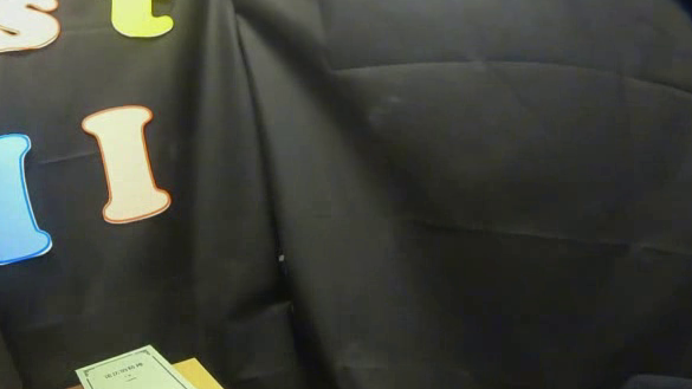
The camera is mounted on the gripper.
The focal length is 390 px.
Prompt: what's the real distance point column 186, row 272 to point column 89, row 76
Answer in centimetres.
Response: 57.3 cm

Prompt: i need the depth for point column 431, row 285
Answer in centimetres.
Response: 76.2 cm

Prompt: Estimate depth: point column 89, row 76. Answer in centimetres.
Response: 66.6 cm

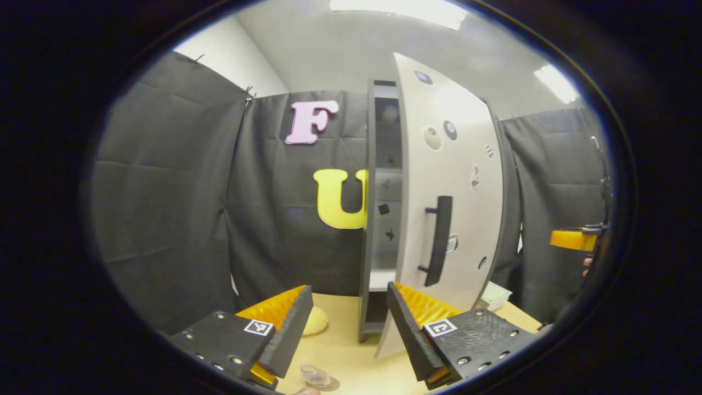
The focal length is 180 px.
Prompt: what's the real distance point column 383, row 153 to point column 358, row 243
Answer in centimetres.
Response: 47.5 cm

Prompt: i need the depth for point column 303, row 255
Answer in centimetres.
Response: 81.4 cm

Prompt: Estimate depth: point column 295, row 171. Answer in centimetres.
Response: 83.0 cm

